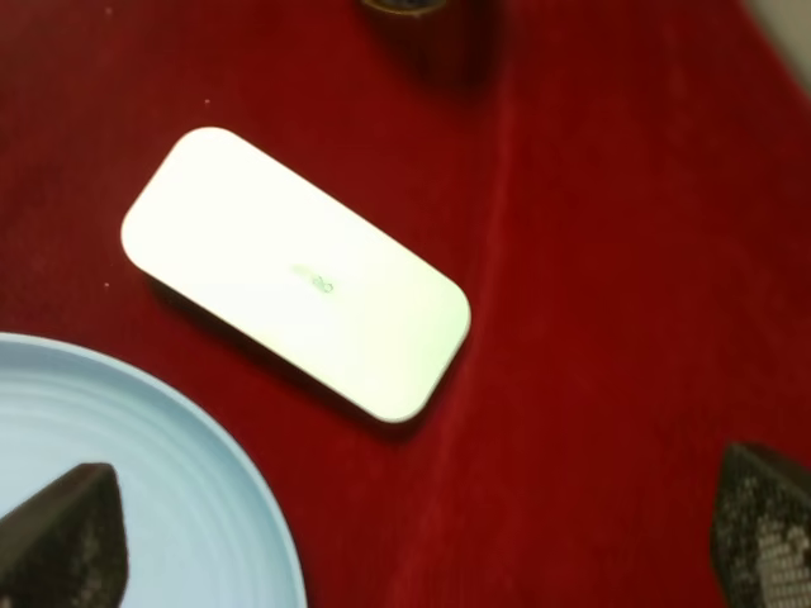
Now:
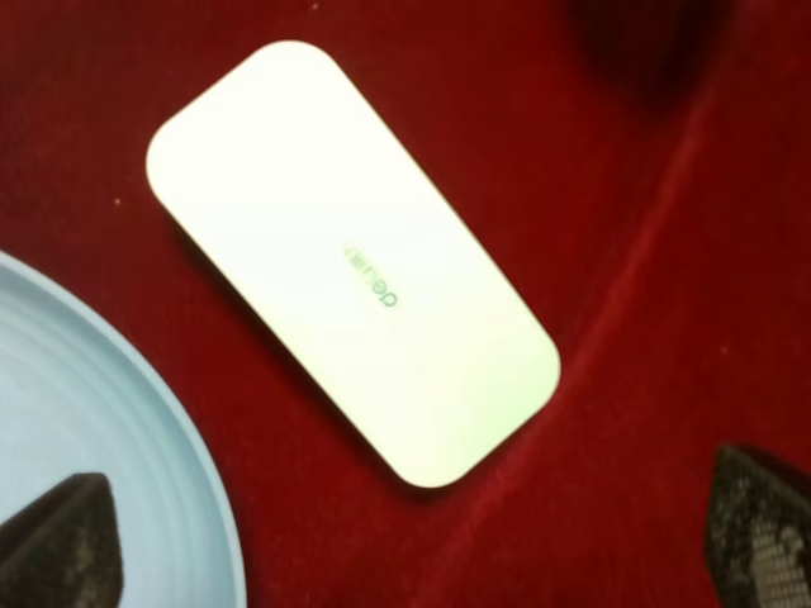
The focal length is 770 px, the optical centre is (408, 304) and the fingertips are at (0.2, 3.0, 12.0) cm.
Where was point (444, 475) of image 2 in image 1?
[407, 404]
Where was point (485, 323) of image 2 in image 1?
[403, 284]
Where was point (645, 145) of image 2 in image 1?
[476, 127]
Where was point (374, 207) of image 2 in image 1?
[298, 227]
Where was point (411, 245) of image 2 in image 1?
[332, 245]
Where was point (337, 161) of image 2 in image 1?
[261, 202]
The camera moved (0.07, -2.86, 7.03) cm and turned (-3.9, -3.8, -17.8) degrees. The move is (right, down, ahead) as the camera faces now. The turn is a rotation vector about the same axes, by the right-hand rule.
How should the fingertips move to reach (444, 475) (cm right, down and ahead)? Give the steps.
Same point in image 1: (407, 404)
Lens distortion: small
With the camera's turn undone = (407, 404) rotated by (3.9, 3.8, 17.8) degrees = (435, 355)
Shift in y = 355 - 475 = -120 px
Pixels from centre = 355 - 304 = 51 px
Depth = (focal length · move down - pixels from centre · move ahead) / shift = (770 · (-2.86) - 51 · 7.03) / (-120) = (-2202.2 - 358.53) / (-120) = -2560.73 / (-120) = 21.3 cm
Right of the camera = (x - centre x) · depth / focal length = (444 - 408) · 21.3 / 770 = 1.0 cm
Down from the camera = (y - centre y) · depth / focal length = (475 - 304) · 21.3 / 770 = 4.7 cm
Offset = (right, down, depth) - fingertips = (1.0, 4.7, 21.3) - (0.2, 3.0, 12.0) = (0.8, 1.7, 9.3) cm
Would the fingertips close on that exact spot? no
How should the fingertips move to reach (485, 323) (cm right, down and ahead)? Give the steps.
Same point in image 1: (403, 284)
Lens distortion: small
With the camera's turn undone = (403, 284) rotated by (3.9, 3.8, 17.8) degrees = (468, 239)
Shift in y = 239 - 323 = -84 px
Pixels from centre = 239 - 304 = -65 px
Depth = (focal length · move down - pixels from centre · move ahead) / shift = (770 · (-2.86) - (-65) · 7.03) / (-84) = (-2202.2 - (-456.95)) / (-84) = -1745.25 / (-84) = 20.8 cm
Right of the camera = (x - centre x) · depth / focal length = (485 - 408) · 20.8 / 770 = 2.1 cm
Down from the camera = (y - centre y) · depth / focal length = (323 - 304) · 20.8 / 770 = 0.5 cm
Offset = (right, down, depth) - fingertips = (2.1, 0.5, 20.8) - (0.2, 3.0, 12.0) = (1.9, -2.5, 8.8) cm
Would the fingertips close on that exact spot? no
